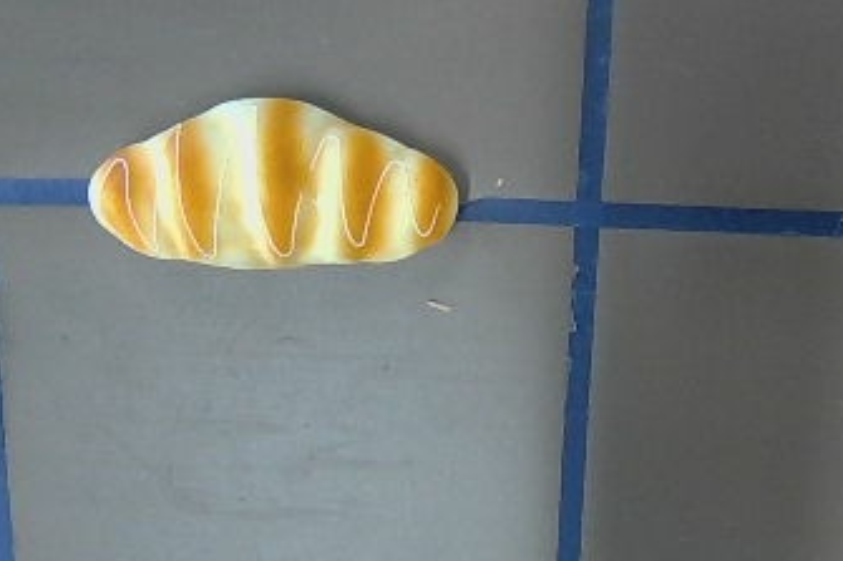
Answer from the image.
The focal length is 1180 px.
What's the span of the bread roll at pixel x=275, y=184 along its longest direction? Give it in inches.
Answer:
5.3 inches.
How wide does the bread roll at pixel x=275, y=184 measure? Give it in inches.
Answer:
2.4 inches.
